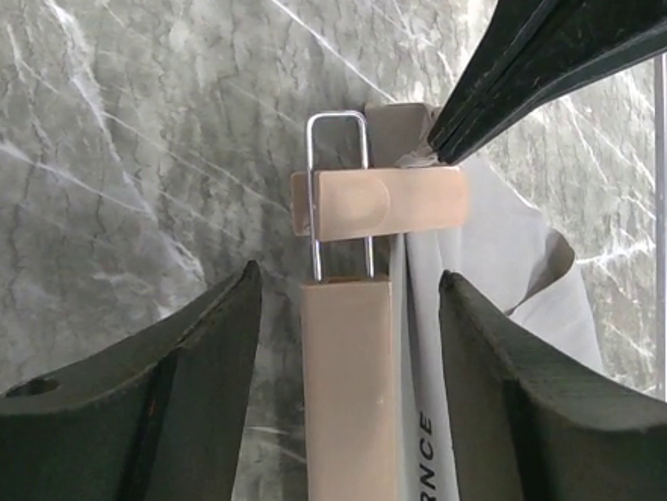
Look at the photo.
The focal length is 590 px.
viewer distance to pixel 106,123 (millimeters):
207
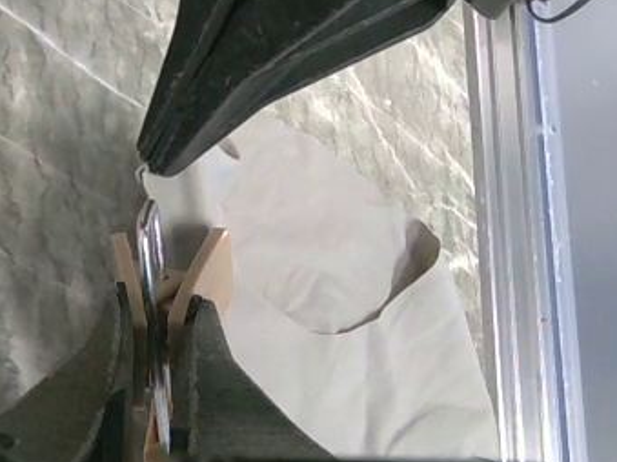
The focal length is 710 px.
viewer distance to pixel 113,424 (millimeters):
79
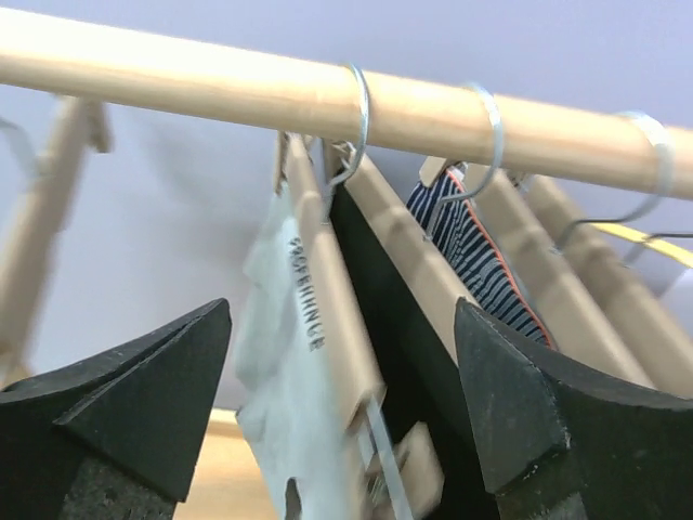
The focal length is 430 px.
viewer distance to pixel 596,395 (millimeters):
69
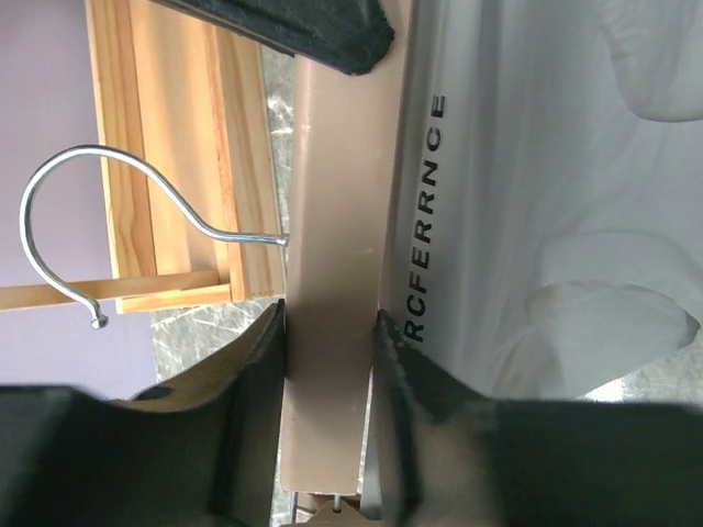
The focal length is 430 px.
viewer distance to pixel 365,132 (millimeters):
114
